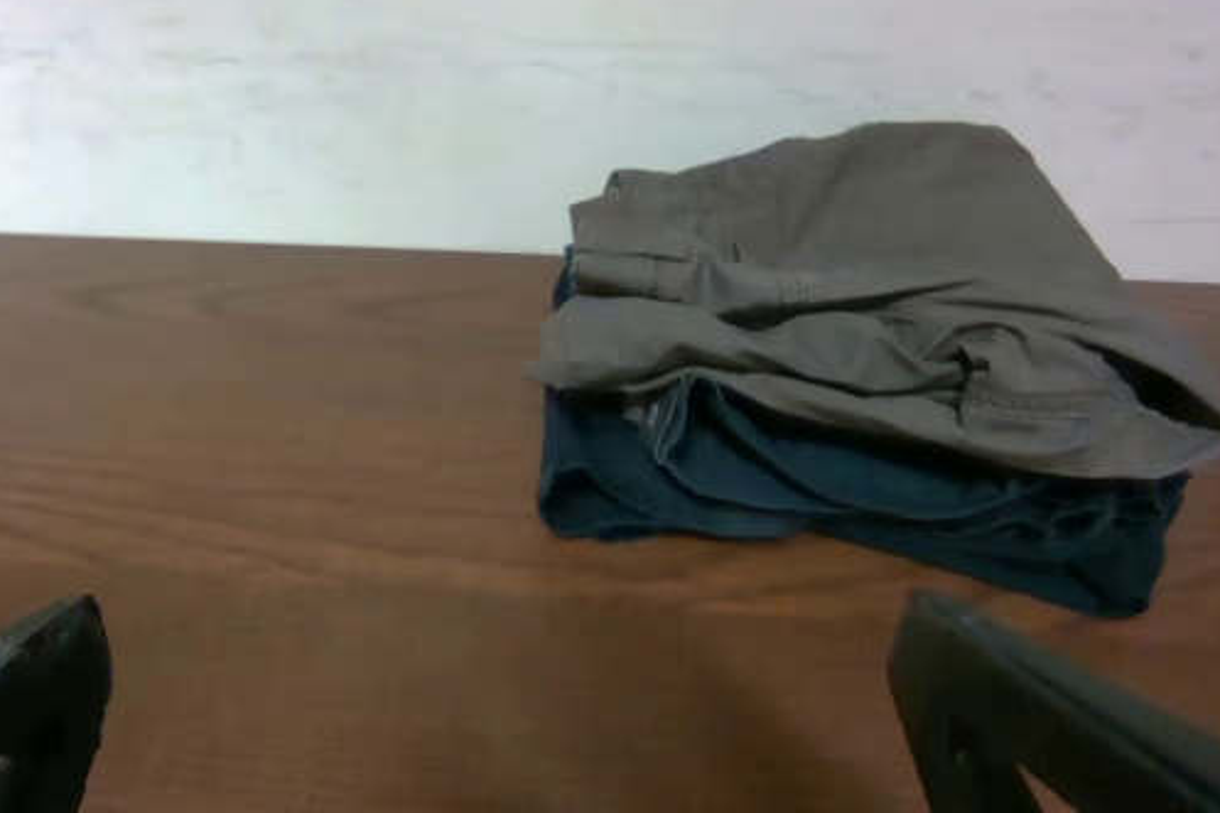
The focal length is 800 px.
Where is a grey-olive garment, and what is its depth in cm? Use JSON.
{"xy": [862, 271], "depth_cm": 32.5}
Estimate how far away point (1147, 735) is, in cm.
6.1
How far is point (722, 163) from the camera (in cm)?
48.5
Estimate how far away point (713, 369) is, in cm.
31.3
